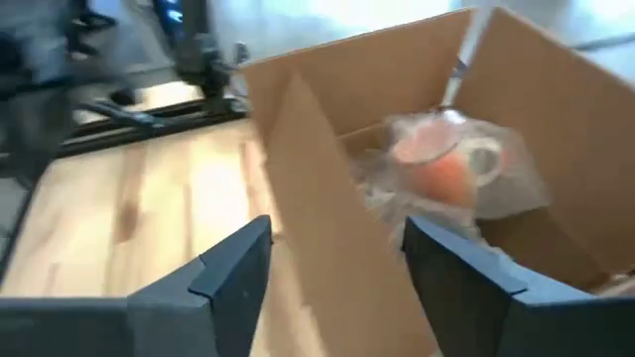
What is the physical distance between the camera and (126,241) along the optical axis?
0.480 m

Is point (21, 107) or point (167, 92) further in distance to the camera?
point (167, 92)

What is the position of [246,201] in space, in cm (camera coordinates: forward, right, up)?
(50.2, -11.1, -3.4)

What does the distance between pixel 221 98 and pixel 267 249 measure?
0.518 metres

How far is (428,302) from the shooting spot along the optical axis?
89 mm

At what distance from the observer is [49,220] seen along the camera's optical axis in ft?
1.668

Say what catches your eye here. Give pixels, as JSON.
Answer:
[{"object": "orange mug", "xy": [436, 163]}]

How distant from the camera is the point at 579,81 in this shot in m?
0.283

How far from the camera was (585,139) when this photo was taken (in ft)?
0.961

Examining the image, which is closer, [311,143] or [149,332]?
[149,332]

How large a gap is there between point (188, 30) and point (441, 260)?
20.53 inches

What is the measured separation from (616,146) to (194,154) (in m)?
0.554

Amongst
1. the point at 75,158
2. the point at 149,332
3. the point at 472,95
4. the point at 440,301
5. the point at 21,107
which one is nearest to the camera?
the point at 149,332

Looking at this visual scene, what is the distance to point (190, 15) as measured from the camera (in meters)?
0.476

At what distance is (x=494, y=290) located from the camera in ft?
0.206

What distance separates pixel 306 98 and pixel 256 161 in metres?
0.292

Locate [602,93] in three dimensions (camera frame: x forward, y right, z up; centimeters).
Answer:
(27.0, 24.1, 7.3)

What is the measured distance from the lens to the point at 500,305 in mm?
61
